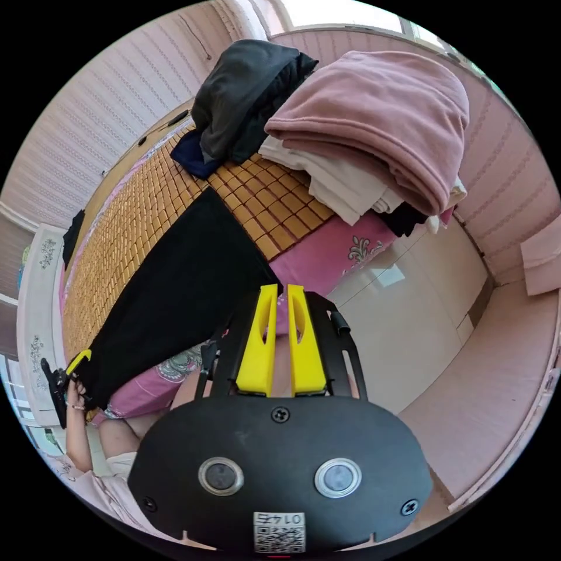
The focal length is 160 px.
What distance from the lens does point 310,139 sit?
180mm

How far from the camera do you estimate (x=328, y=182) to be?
0.681 ft

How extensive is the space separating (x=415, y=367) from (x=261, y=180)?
3.659ft

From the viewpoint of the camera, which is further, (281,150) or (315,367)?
(281,150)

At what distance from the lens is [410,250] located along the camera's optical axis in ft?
2.626

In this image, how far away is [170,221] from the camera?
344 mm

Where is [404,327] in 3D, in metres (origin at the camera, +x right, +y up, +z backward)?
(0.663, -0.221, -0.743)

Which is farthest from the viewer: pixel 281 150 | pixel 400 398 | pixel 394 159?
pixel 400 398

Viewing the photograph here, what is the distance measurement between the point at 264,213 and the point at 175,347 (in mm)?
320

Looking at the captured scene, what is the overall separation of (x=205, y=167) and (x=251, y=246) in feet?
0.899

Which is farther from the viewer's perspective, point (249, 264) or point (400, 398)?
point (400, 398)

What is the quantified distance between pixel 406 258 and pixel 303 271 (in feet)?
2.895

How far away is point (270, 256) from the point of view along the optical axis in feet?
0.875

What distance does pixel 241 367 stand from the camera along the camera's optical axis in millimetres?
65

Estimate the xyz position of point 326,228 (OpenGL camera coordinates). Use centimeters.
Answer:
(7.3, 9.7, -26.0)

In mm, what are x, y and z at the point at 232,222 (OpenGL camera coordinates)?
(-95, 120, -286)

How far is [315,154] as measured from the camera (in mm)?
199

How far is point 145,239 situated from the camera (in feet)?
1.181

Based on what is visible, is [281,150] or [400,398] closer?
[281,150]

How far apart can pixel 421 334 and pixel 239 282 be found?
39.47 inches

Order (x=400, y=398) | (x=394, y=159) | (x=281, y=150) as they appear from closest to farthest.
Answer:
(x=394, y=159), (x=281, y=150), (x=400, y=398)

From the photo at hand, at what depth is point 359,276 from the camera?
0.842 metres

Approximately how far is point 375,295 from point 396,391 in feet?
1.889
